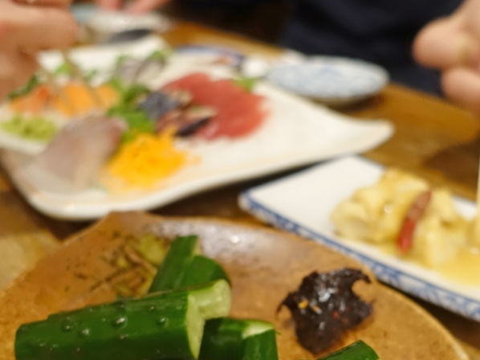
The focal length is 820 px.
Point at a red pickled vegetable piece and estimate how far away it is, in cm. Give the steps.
Location: (412, 220)
Opposite edges: (400, 249), (426, 190)
Span in pixels = √((426 - 400)² + (249 - 190)²) = 64 px
Physical span ≈ 3.1 cm
Distance = focal length · physical span / span in pixels = 820 · 3.1 / 64 = 39.7 cm
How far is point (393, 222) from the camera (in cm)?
39.0
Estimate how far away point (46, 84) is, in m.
0.506
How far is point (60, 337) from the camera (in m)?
0.290
